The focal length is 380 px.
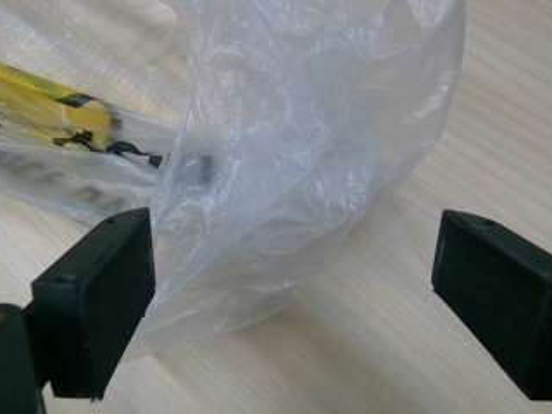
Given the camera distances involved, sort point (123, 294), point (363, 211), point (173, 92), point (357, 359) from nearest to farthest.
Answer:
point (123, 294) → point (363, 211) → point (357, 359) → point (173, 92)

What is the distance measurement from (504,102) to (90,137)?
213 millimetres

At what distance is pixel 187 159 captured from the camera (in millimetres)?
159

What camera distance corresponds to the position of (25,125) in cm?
16.7

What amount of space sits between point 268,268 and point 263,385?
5.8cm

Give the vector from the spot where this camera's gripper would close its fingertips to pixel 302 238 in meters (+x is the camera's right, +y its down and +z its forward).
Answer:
(0.005, 0.005, 0.024)

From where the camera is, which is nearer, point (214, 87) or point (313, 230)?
point (313, 230)

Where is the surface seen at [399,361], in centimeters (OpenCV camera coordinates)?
(5.3, 6.7, 16.4)

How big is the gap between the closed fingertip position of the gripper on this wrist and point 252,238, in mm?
26

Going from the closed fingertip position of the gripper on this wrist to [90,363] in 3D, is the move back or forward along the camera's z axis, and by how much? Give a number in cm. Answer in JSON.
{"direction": "back", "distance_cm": 4.7}

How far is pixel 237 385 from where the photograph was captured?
0.160m

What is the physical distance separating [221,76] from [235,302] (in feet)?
0.312

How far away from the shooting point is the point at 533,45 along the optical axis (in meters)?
0.219

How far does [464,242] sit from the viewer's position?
0.286 ft

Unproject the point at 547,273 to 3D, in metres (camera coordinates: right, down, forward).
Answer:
(0.048, 0.012, 0.068)

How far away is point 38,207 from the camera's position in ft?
0.611

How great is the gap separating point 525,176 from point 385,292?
0.095m

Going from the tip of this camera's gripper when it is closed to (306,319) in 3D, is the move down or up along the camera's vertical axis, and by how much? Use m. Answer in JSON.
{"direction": "down", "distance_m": 0.044}

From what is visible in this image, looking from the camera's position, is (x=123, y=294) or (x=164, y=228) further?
(x=164, y=228)

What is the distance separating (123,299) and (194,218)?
72 millimetres

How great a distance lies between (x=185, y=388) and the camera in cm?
16.0

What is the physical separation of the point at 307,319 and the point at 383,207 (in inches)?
2.60

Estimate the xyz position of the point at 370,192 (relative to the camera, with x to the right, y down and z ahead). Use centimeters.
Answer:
(3.5, -0.5, 14.2)

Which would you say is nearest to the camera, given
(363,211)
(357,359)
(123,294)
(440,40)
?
(123,294)

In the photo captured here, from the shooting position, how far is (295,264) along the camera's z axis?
14.0 centimetres

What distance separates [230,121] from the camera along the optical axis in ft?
0.521
